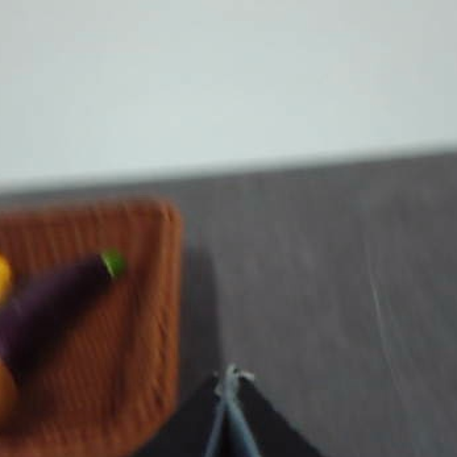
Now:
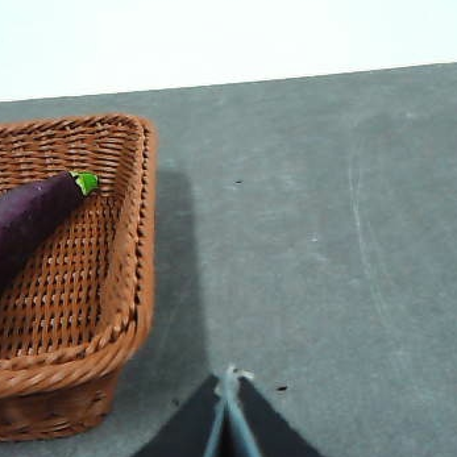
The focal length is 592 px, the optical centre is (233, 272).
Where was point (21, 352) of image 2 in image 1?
[48, 429]
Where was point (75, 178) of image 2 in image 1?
[103, 259]
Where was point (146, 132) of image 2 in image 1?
[171, 217]
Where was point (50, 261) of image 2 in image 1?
[78, 341]
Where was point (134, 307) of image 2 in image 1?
[158, 387]
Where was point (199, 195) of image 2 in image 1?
[221, 275]
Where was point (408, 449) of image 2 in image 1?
out of view
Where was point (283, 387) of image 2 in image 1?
out of view
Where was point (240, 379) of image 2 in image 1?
on the gripper
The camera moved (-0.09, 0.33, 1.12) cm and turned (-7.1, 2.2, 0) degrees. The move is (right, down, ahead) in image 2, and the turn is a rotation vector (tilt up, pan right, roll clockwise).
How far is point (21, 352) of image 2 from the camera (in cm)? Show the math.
Same point in image 1: (48, 429)
Lens distortion: small
Corrected for the turn = (48, 429) rotated by (7.1, -2.2, 0) degrees = (28, 354)
Parallax in x = 28 - 21 = 7 px, too small to triangulate
Depth by eye ≈ 30.8 cm
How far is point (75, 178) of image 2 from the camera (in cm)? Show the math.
Same point in image 1: (103, 259)
Lens distortion: small
Corrected for the turn = (103, 259) rotated by (7.1, -2.2, 0) degrees = (77, 185)
Parallax in y = 185 - 178 = 7 px, too small to triangulate
Depth by eye ≈ 42.8 cm
